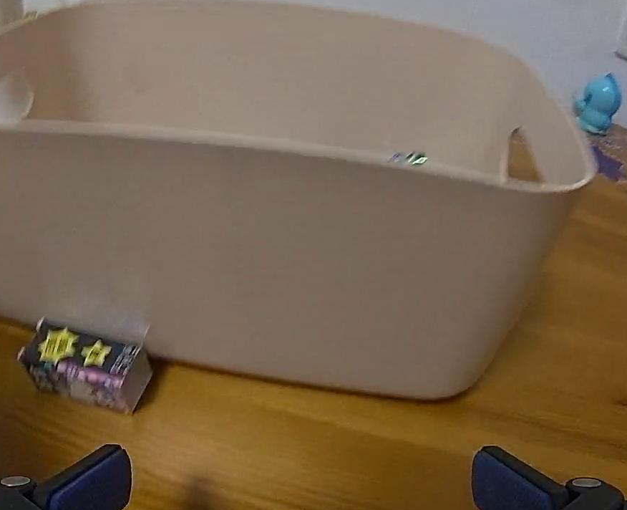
> what depth is the spot at pixel <119, 433> at
Around 20.2 centimetres.
> Report the depth value at the spot at pixel <395, 107>.
Around 33.4 centimetres.
> If I'm looking through this camera, how far away is the spot at pixel <112, 144>?
Around 15.0 centimetres.
> depth from camera for the spot at pixel <463, 358>
Around 20.0 centimetres.
> Say which is nearer to the lens: the spot at pixel <137, 174> or the spot at pixel <463, 106>.
The spot at pixel <137, 174>.
> Compute the norm of the vector from the spot at pixel <463, 106> to the spot at pixel <112, 144>.
Around 23.4 centimetres.
